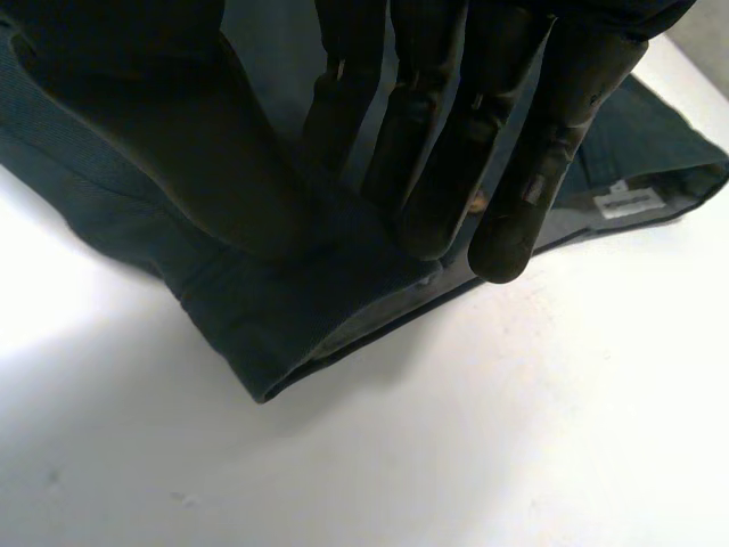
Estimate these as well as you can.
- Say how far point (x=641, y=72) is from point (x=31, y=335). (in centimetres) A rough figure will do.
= 60
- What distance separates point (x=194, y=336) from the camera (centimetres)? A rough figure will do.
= 14
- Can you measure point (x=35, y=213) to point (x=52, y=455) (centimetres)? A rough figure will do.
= 7
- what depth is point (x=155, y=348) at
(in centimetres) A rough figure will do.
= 14
